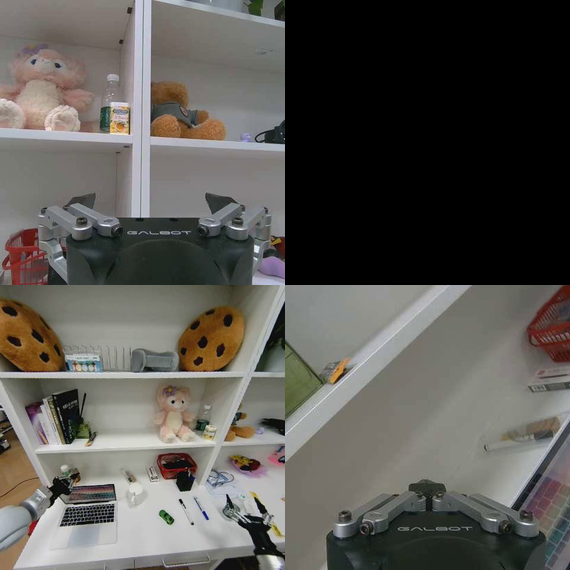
what is distance of the point at (566, 352) to the camera
Report lengths in metres. -> It's 0.653 metres away.
From where this photo was taken, how far away is the point at (331, 520) (metres)? -> 0.488 metres from the camera.
Can you tell if the point at (353, 313) is closer to the camera than the point at (295, 428)? True or false? -> False
Depth reading at the point at (317, 468) (metres)? -> About 0.469 metres from the camera.
depth from camera for the point at (302, 309)
Report lengths in metres. -> It's 0.438 metres away.
I'd like the distance from the camera to the point at (523, 299). Report lengths in metres. -> Its depth is about 0.710 metres.
